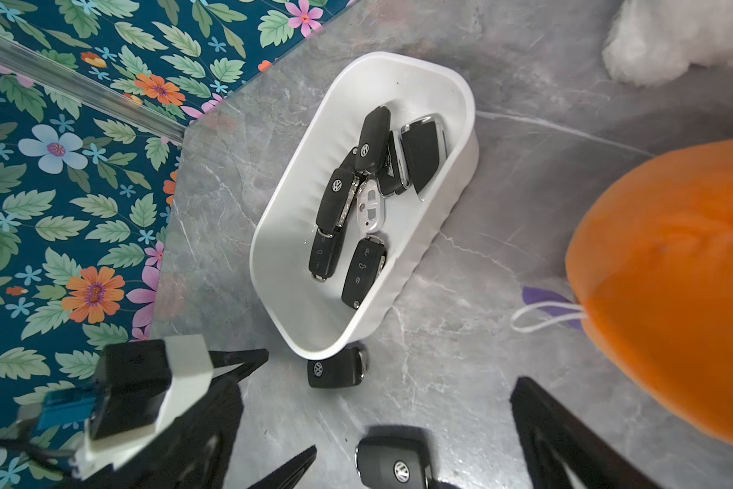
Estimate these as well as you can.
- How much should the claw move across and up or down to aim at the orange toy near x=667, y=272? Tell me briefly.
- The offset is 4.3 inches right and 1.2 inches up.
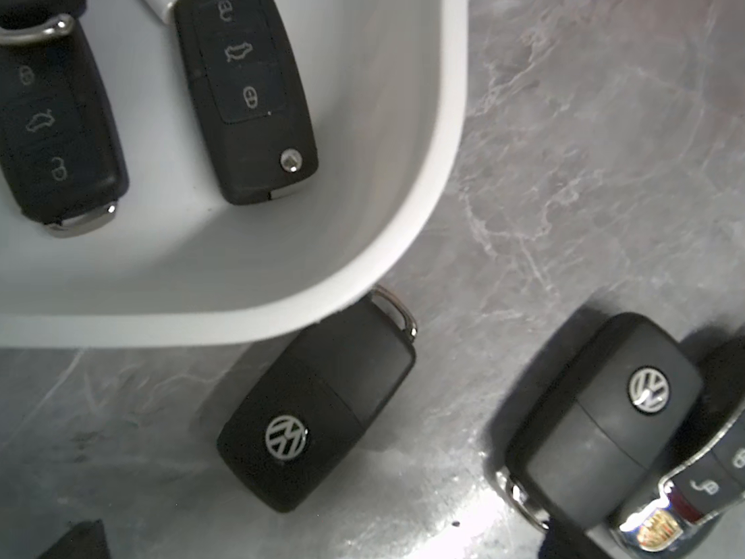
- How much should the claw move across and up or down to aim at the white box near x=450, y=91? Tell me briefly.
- The offset is 0.9 inches right and 3.2 inches up.
